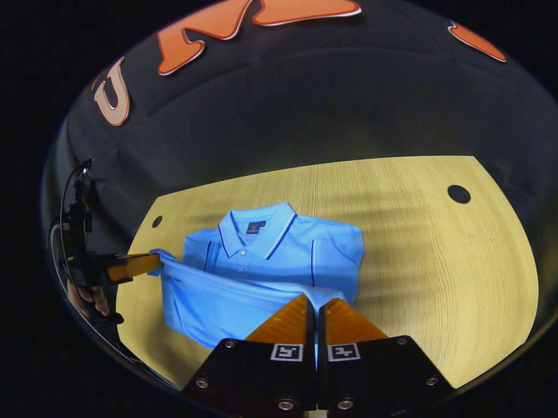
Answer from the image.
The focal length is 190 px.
**Measure the shirt at (264, 255) to the desk at (439, 273), straight line.**
Around 26.6 cm.

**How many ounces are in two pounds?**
32 ounces

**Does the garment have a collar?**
Yes, it does.

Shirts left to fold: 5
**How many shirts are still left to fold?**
5 shirts

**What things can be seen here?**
A blue polo shirt, a wood-grain table, two grippers with orange tips, and a dark backdrop with orange letters.

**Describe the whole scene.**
A light blue polo shirt is laid out on a wood-grain table, with its lower part being lifted by grippers. One gripper with orange tips is at the bottom of the view and another reaches in from the left. Dark fabric with orange lettering hangs behind the table.

